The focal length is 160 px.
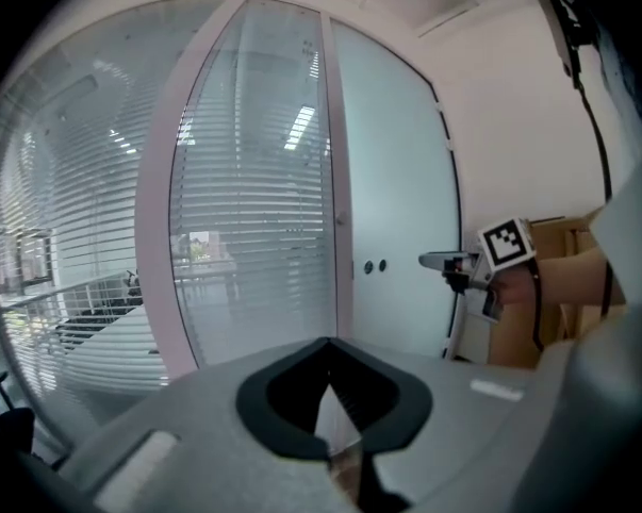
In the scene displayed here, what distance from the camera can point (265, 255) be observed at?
0.33m

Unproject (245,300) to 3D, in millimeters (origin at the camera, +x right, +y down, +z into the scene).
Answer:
(-164, 96, 320)

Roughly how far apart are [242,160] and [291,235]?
7.81 inches

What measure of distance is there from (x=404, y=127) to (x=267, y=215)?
2.239ft

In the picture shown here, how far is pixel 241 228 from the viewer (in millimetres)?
307

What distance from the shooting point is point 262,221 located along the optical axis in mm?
326

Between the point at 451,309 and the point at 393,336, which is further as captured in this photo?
the point at 451,309

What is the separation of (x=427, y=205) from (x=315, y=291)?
1.962 ft

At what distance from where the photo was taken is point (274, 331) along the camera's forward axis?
0.35m

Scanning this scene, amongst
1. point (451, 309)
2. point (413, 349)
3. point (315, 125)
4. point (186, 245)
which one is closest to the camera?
point (186, 245)

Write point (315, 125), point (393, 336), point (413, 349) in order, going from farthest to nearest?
point (413, 349) > point (393, 336) > point (315, 125)

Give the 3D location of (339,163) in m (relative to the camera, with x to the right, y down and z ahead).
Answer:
(0.047, -0.242, 0.382)

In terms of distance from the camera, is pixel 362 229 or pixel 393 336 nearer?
pixel 362 229

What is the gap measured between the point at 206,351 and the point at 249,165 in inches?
16.70

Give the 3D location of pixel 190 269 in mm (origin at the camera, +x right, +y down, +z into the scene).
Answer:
(-260, 26, 265)

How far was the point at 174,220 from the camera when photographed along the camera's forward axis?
0.24 meters

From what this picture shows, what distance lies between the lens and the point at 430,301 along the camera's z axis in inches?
26.26

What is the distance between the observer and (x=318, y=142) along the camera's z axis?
0.36 metres

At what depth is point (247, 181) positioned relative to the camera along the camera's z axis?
302 millimetres

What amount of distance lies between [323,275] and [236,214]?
24.1 cm

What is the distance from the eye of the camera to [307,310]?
384mm

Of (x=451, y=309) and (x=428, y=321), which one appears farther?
(x=451, y=309)

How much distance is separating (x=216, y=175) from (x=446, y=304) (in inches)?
45.28
